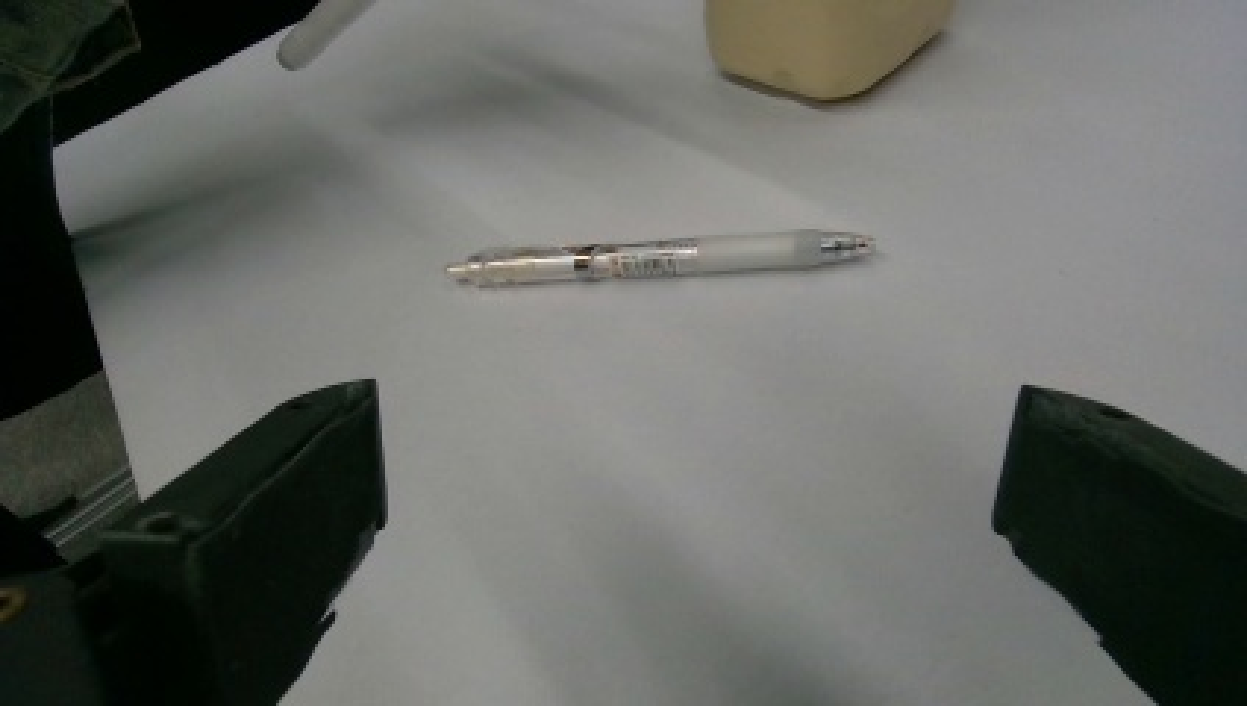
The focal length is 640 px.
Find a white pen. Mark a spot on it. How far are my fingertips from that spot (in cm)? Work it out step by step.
Where the fingertips would meet: at (673, 390), depth ≈ 11.2 cm
White pen: at (804, 248), depth ≈ 19.8 cm
Forward = object depth - fingertip depth = 19.8 - 11.2 = 8.6 cm
Right of the fingertips ≈ 4.7 cm
Down from the fingertips ≈ -3.9 cm
Total distance = √(forward² + right² + down²) = √(8.6² + 4.7² + (-3.9)²) = 10.5 cm
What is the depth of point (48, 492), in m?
1.229
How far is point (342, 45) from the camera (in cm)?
43.2
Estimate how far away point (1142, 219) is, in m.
0.179
